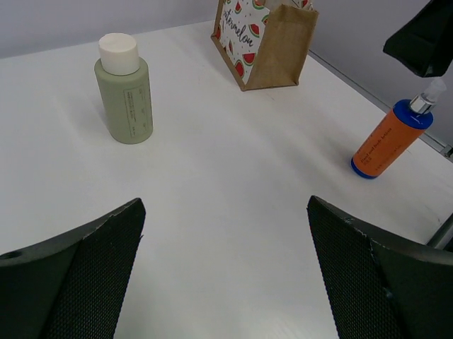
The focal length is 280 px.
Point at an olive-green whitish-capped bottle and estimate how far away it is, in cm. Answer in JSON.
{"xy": [122, 72], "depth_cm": 33.7}
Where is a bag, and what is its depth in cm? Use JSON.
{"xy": [262, 39], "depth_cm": 48.6}
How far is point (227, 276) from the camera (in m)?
0.337
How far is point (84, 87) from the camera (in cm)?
49.2
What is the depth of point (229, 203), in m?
0.400
